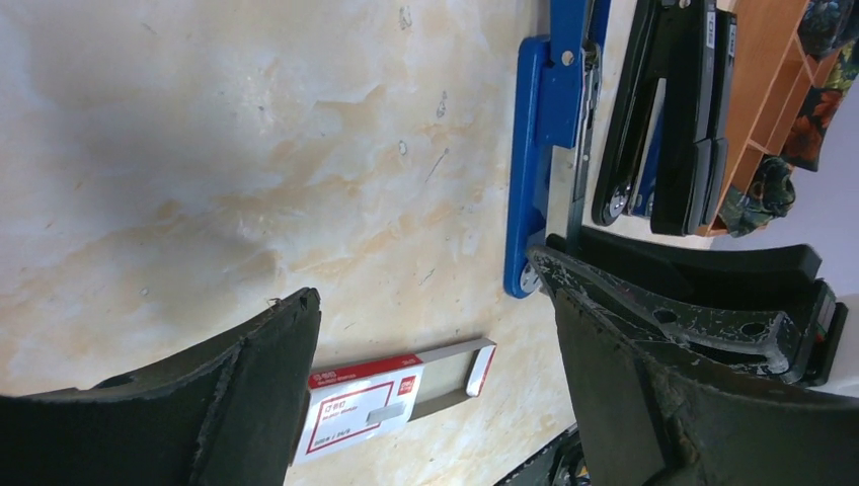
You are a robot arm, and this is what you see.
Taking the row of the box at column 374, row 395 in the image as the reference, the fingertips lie above it.
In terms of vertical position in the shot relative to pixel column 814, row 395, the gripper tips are further up.
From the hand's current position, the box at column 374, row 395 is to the left.
